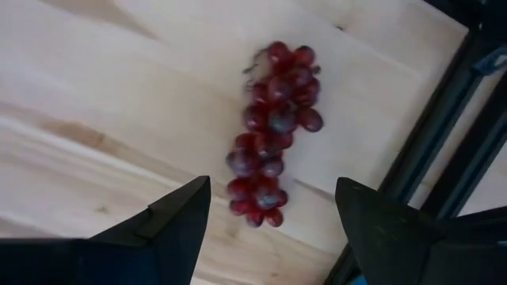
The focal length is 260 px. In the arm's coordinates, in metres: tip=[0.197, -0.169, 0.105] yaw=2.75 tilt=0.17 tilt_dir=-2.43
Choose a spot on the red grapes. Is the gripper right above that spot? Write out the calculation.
Red grapes: at (272, 130)
Going straight down, the gripper lands at: (263, 153)
Offset right in the picture ≈ 0.007 m
Offset up in the picture ≈ 0.016 m
Picture right, in the arm's axes = (cos(yaw), sin(yaw)) = (cos(2.75), sin(2.75)) = (-0.924, 0.382)
Picture up, in the arm's axes = (-sin(yaw), cos(yaw)) = (-0.382, -0.924)
Move = offset right · picture right + offset up · picture up = 0.007 · (-0.924, 0.382) + 0.016 · (-0.382, -0.924) = (-0.013, -0.012) m
Target = tip + move = (0.197, -0.169) + (-0.013, -0.012) = (0.184, -0.181) m
Length of the move = √((-0.013)² + (-0.012)²) = 0.018 m
Lined up (within 0.02 m)? 0.018 < 0.02, so yes
